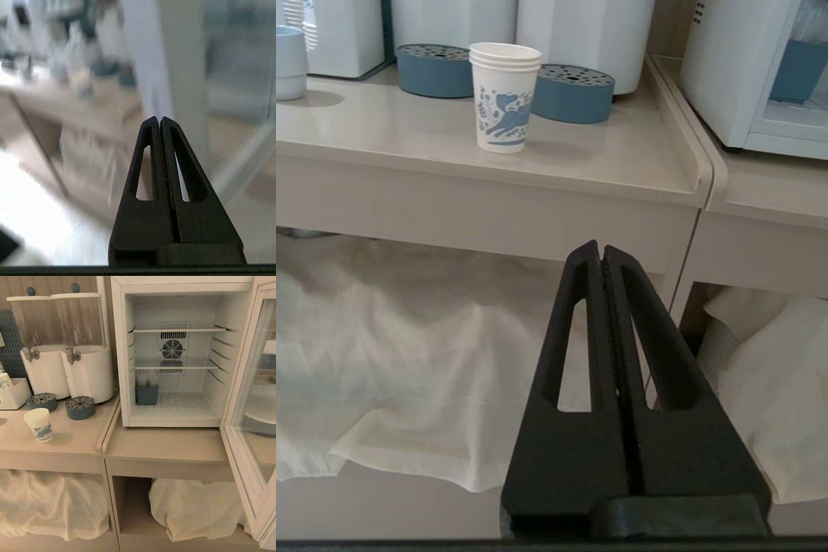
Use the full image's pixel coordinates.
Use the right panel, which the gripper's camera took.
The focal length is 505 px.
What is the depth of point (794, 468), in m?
0.80
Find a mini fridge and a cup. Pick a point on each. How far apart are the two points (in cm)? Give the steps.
Mini fridge: at (741, 92), depth ≈ 58.5 cm
Cup: at (504, 97), depth ≈ 50.4 cm
Difference in the image plane ≈ 26.8 cm
Depth difference = 58.5 − 50.4 = 8.1 cm
Distance = √(difference in the image plane² + depth difference²) = √(26.8² + 8.1²) = 28.0 cm
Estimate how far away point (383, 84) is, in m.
0.72
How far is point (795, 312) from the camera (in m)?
0.72
